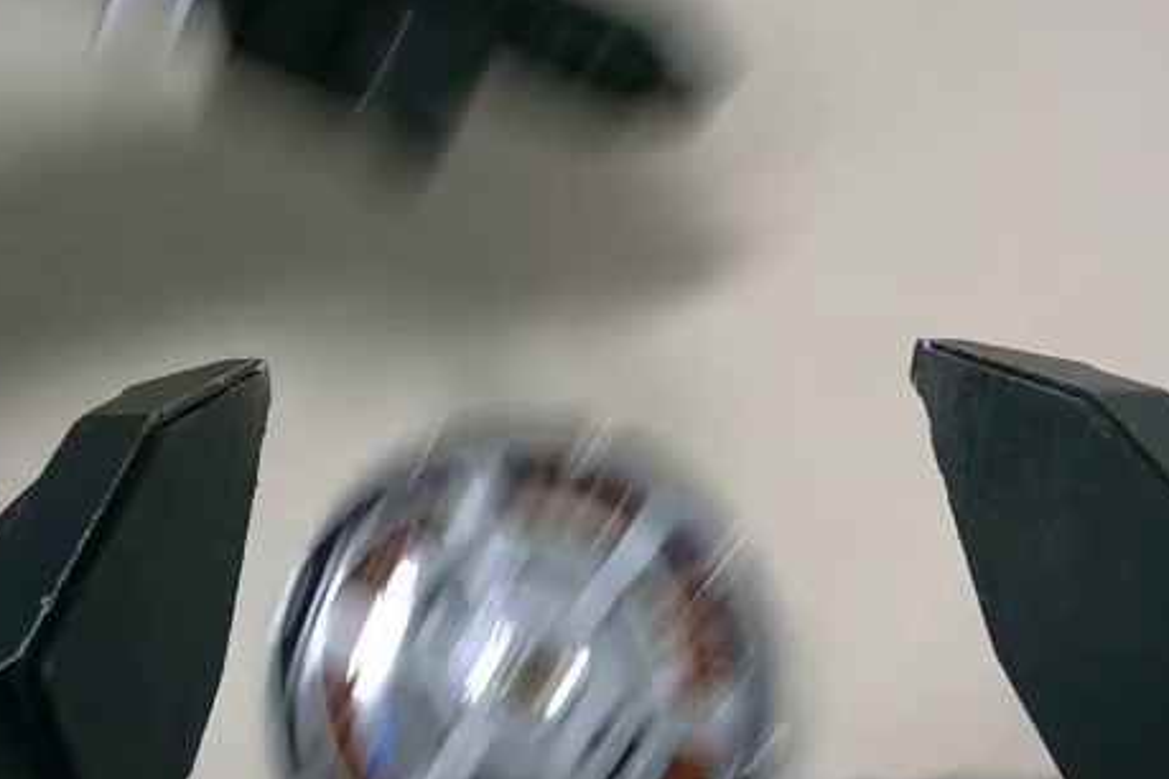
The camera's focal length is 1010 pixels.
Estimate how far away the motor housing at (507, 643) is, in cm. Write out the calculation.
True size ≈ 9.7 cm
Endpoints: (291, 583), (772, 717)
Size in the image = √((772 - 291)² + (717 - 583)²) = 499 px
Distance from the camera = focal length × true size / size in the image = 1010 × 9.7 / 499 = 19.6 cm
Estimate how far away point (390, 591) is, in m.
0.202
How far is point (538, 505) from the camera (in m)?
0.212
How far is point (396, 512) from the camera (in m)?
0.208
